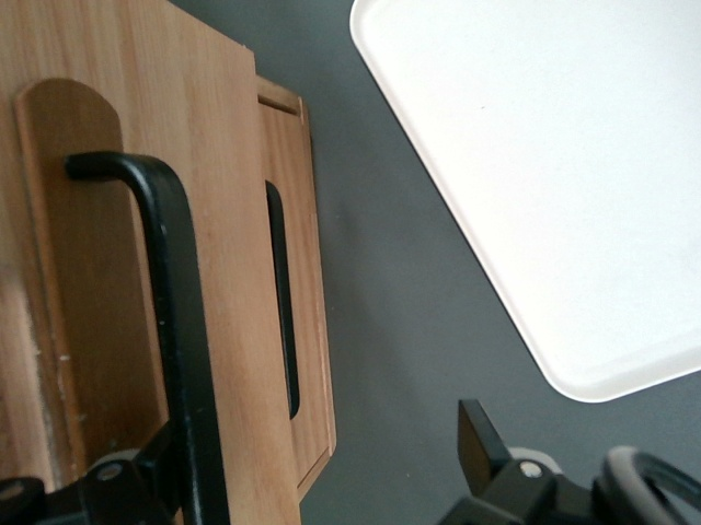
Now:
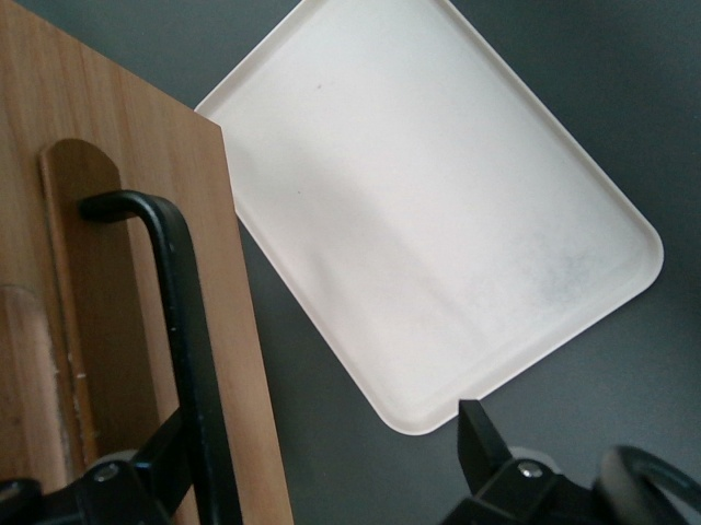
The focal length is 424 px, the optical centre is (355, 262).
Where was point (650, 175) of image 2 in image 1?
out of view
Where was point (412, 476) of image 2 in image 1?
[565, 440]
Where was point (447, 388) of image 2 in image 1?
[629, 358]
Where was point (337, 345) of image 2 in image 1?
[503, 291]
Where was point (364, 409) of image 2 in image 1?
[521, 364]
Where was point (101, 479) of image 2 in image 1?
on the gripper
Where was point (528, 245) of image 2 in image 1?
out of view
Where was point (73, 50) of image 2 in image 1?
out of view
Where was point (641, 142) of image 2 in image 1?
out of view
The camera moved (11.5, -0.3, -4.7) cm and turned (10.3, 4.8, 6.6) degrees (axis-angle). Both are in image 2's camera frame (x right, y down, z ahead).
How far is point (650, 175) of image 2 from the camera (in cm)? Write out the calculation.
Match in image 1: out of view, so can't triangulate
Depth by eye ≈ 33.0 cm
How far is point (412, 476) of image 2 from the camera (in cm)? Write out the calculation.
Match in image 1: (565, 440)
Lens distortion: small
Corrected for the turn = (565, 440) rotated by (-10.3, -4.8, -6.6) degrees = (563, 502)
Disparity in x = 563 - 412 = 151 px
Pixels from centre = 563 - 355 = 208 px
Depth = (focal length × move right - pixels from centre × move ahead) / disparity = (424 × 11.5 - 208 × (-4.7)) / 151 = (4876 - (-977.6)) / 151 = 5853.6 / 151 = 38.8 cm
